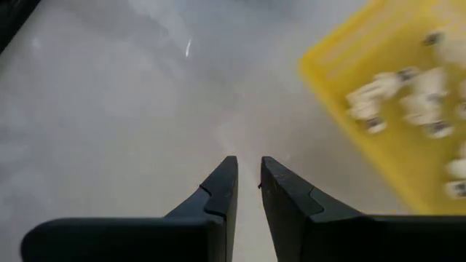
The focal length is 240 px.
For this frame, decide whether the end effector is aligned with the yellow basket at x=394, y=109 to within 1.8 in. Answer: no
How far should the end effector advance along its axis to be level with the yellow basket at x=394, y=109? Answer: roughly 2.9 in
